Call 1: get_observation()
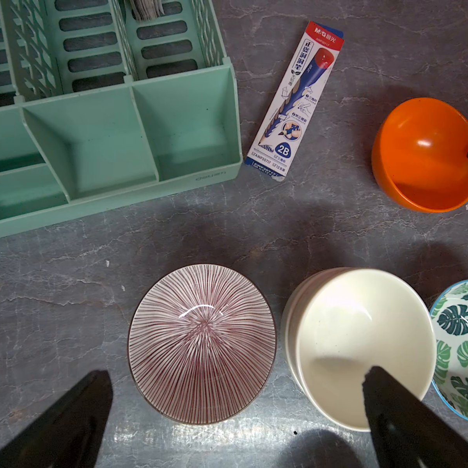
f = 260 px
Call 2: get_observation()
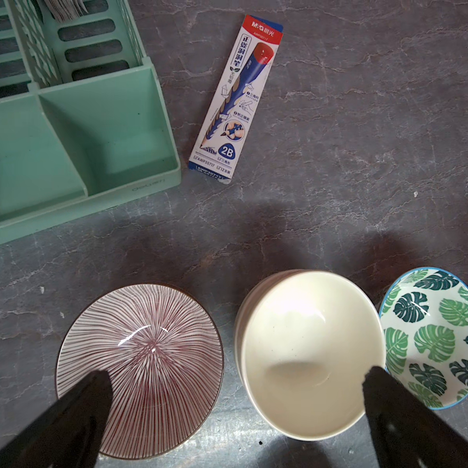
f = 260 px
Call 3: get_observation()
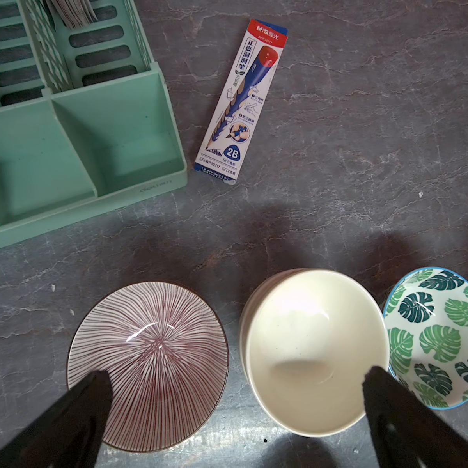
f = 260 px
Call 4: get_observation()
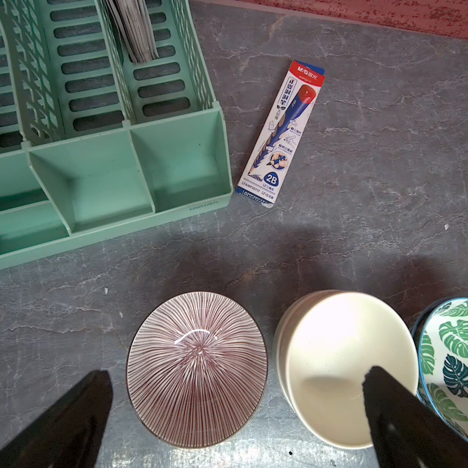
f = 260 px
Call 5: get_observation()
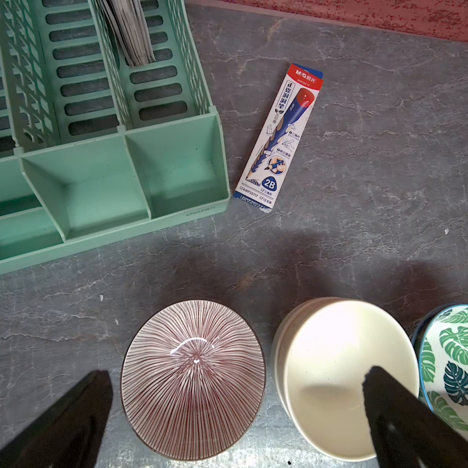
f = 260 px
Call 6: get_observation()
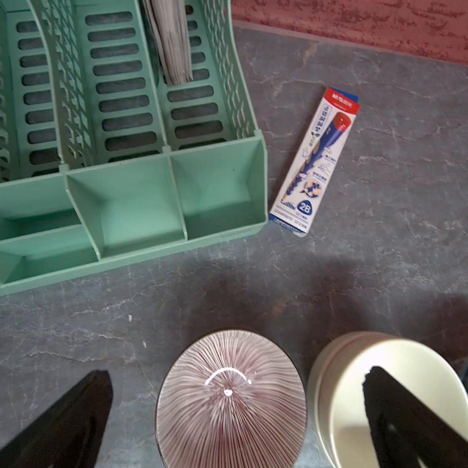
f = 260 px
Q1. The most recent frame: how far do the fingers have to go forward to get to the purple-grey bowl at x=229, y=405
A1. Close to 8.3 centimeters.

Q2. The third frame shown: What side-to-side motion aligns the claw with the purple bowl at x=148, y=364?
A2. 7.7 centimeters to the left, approximately.

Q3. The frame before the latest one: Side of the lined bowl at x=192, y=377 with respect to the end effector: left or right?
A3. Left, no doubt.

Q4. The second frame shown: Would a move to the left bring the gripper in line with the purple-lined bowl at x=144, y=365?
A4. yes

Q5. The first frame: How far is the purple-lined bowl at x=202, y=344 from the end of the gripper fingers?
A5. Approximately 15.9 centimeters.

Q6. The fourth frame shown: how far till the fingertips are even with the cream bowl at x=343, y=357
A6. 12.0 centimeters along the approach axis.

